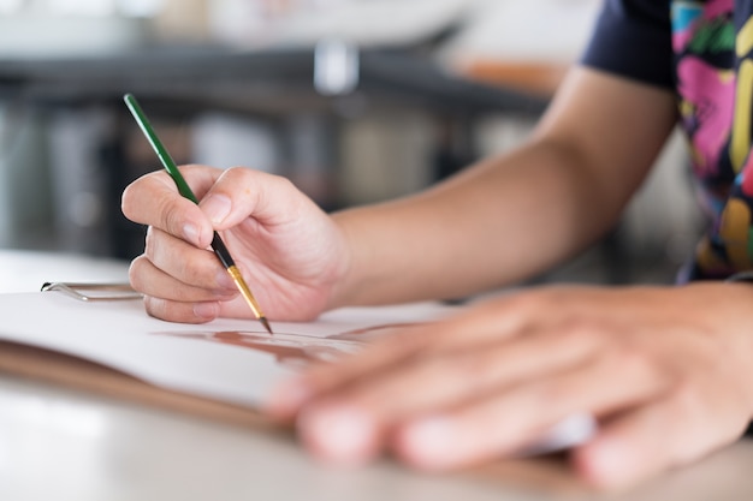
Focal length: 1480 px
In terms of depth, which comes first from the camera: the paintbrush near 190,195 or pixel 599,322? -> pixel 599,322
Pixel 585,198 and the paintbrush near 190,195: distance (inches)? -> 13.3 inches
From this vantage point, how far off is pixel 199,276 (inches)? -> 27.9 inches
